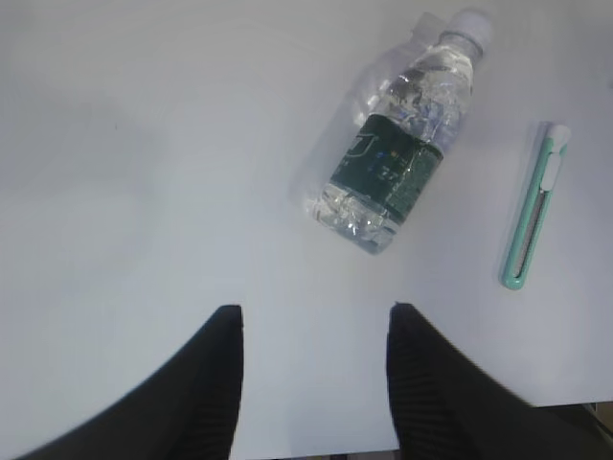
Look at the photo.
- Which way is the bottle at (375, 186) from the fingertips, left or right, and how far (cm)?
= right: 4.1
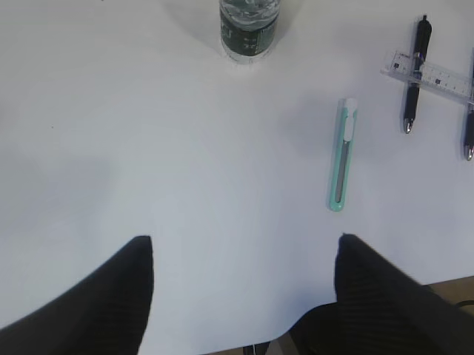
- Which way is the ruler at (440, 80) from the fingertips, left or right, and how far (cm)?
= right: 23.2
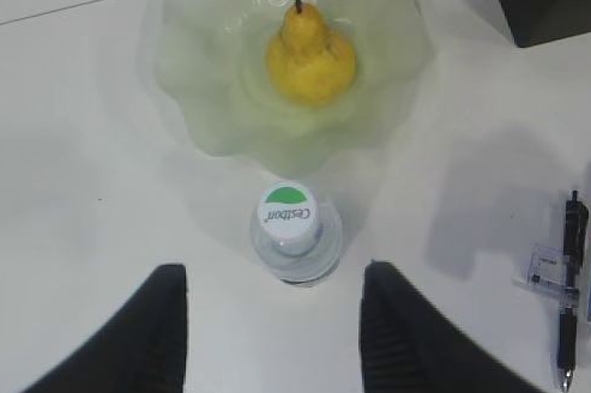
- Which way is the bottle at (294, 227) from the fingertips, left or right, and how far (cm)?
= right: 1.3
